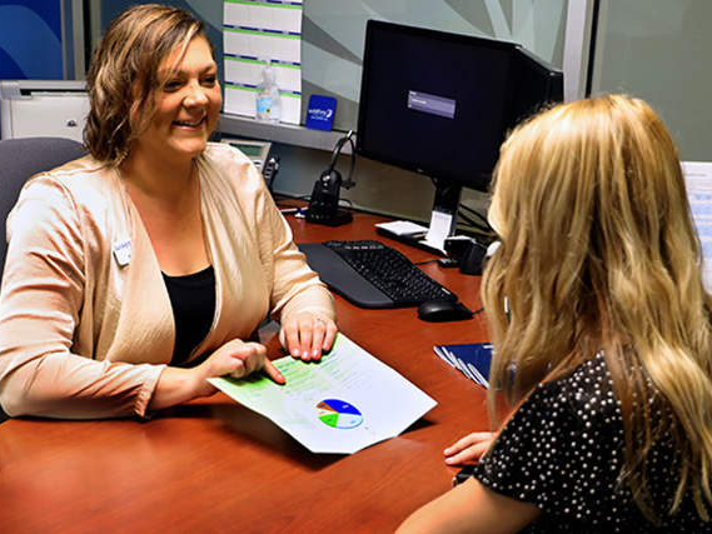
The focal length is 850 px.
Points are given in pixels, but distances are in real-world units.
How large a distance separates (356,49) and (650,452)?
206 centimetres

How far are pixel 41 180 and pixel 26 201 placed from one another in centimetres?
6

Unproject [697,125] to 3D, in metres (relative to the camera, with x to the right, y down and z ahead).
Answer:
(0.90, -0.37, 2.24)

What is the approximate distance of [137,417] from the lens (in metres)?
1.36

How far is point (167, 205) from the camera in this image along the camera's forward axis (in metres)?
1.64

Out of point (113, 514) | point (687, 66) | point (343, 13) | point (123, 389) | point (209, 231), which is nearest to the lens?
point (113, 514)

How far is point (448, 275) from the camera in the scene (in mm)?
2111

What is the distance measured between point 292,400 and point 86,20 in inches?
98.0

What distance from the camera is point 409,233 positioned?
2.39 metres

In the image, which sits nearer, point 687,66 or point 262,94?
point 687,66

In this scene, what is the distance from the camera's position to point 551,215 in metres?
0.92

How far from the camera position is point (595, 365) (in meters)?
0.90

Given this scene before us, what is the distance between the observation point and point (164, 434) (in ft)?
4.26

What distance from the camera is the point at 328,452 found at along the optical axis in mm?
1226

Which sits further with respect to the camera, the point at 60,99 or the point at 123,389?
the point at 60,99

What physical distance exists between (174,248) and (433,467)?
0.68 m

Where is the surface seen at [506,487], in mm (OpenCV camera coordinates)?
(158, 232, 898)

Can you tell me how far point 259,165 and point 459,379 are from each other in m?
1.32

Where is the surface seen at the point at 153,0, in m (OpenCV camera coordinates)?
(-0.74, -0.97, 3.10)

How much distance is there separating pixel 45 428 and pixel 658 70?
175cm

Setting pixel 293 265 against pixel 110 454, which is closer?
pixel 110 454

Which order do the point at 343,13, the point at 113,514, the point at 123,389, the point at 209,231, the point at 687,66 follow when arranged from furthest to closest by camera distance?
the point at 343,13
the point at 687,66
the point at 209,231
the point at 123,389
the point at 113,514

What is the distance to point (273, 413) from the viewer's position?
1.29 metres
